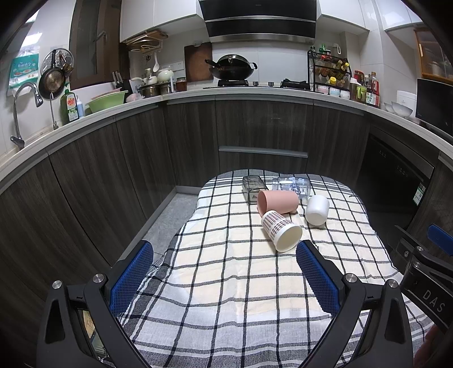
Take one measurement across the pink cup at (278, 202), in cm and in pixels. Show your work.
Physical size ≈ 12.0 cm
Edges: (257, 204), (299, 201)
Size in pixels = sqrt((299 - 257)^2 + (204 - 201)^2) = 42 px
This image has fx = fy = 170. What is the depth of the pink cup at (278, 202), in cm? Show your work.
Depth = focal length * physical size / size in pixels = 170 * 12.0 / 42 = 48.6 cm
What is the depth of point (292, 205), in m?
0.457
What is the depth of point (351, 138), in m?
0.841
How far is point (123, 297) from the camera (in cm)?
6.4
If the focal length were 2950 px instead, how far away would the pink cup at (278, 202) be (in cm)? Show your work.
Depth = focal length * physical size / size in pixels = 2950 * 12.0 / 42 = 842.9 cm
